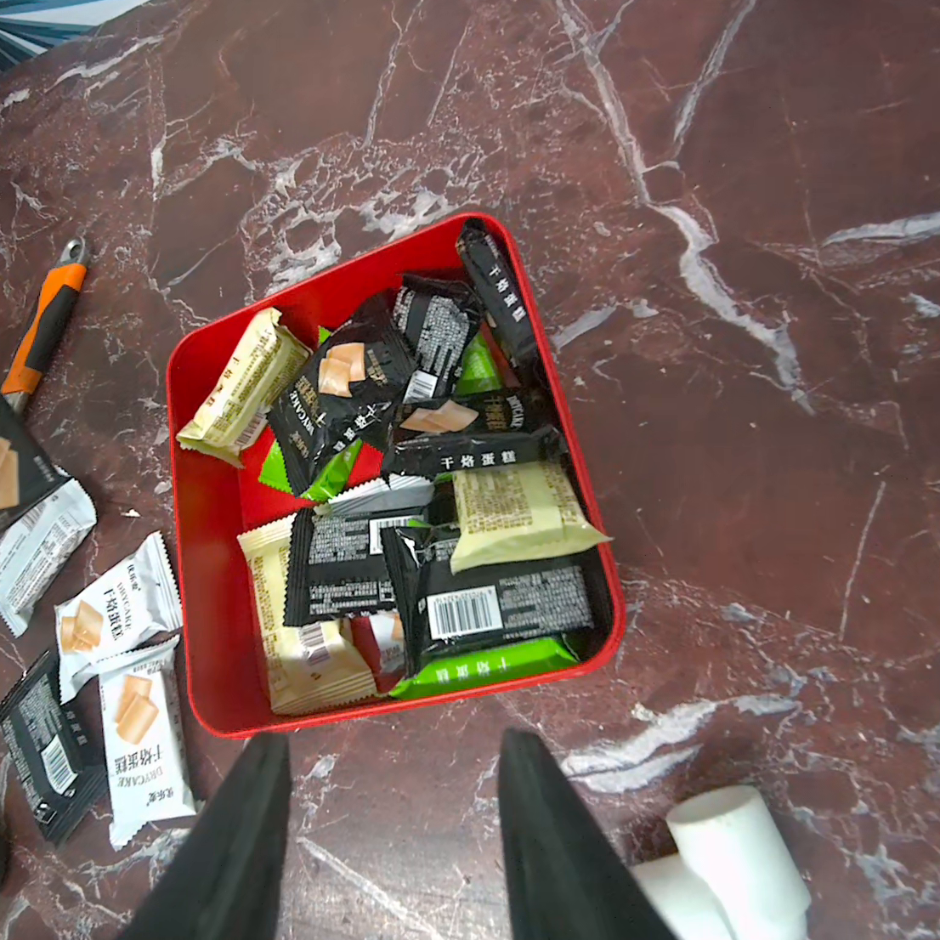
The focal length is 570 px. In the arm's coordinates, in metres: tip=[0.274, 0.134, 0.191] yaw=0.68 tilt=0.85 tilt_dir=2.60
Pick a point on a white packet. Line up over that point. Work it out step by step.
White packet: pixel (128, 605)
Going straight down, the gripper lands at: (515, 695)
Error right in the image ≈ -0.225 m
Error up in the image ≈ 0.032 m
Image right, in the arm's axes = (cos(yaw), sin(yaw)) = (cos(0.68), sin(0.68)) = (0.778, 0.629)
Image up, in the arm's axes = (-sin(yaw), cos(yaw)) = (-0.629, 0.778)
Move = error right * image right + error up * image up = -0.225 * (0.778, 0.629) + 0.032 * (-0.629, 0.778) = (-0.195, -0.117) m
Target = tip + move = (0.274, 0.134) + (-0.195, -0.117) = (0.079, 0.017) m
Distance to move = sqrt((-0.195)^2 + (-0.117)^2) = 0.227 m
Lined up before moving (within 0.02 m)? 0.227 >= 0.02, so no
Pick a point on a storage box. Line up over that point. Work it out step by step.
Storage box: pixel (219, 499)
Going straight down, the gripper lands at: (515, 695)
Error right in the image ≈ -0.159 m
Error up in the image ≈ 0.083 m
Image right, in the arm's axes = (cos(yaw), sin(yaw)) = (cos(0.68), sin(0.68)) = (0.778, 0.629)
Image up, in the arm's axes = (-sin(yaw), cos(yaw)) = (-0.629, 0.778)
Move = error right * image right + error up * image up = -0.159 * (0.778, 0.629) + 0.083 * (-0.629, 0.778) = (-0.176, -0.035) m
Target = tip + move = (0.274, 0.134) + (-0.176, -0.035) = (0.098, 0.099) m
Distance to move = sqrt((-0.176)^2 + (-0.035)^2) = 0.179 m
Lined up before moving (within 0.02 m)? 0.179 >= 0.02, so no
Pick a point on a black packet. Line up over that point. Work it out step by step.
Black packet: pixel (55, 750)
Going straight down, the gripper lands at: (515, 695)
Error right in the image ≈ -0.266 m
Error up in the image ≈ -0.042 m
Image right, in the arm's axes = (cos(yaw), sin(yaw)) = (cos(0.68), sin(0.68)) = (0.778, 0.629)
Image up, in the arm's axes = (-sin(yaw), cos(yaw)) = (-0.629, 0.778)
Move = error right * image right + error up * image up = -0.266 * (0.778, 0.629) + (-0.042) * (-0.629, 0.778) = (-0.181, -0.200) m
Target = tip + move = (0.274, 0.134) + (-0.181, -0.200) = (0.093, -0.066) m
Distance to move = sqrt((-0.181)^2 + (-0.200)^2) = 0.270 m
Lined up before moving (within 0.02 m)? 0.270 >= 0.02, so no
